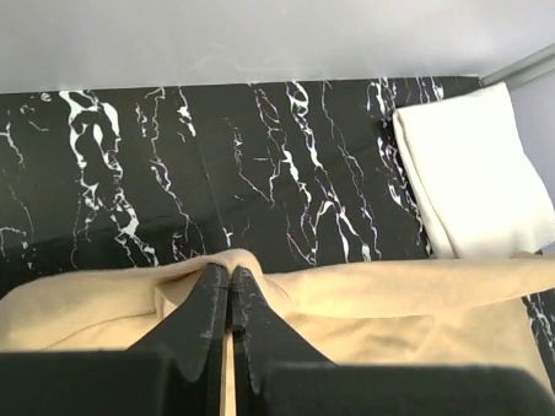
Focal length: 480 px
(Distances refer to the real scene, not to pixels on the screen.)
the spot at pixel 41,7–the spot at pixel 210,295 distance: 204 mm
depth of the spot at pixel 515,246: 608 mm
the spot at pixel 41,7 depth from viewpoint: 237 mm
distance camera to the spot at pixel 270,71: 435 mm
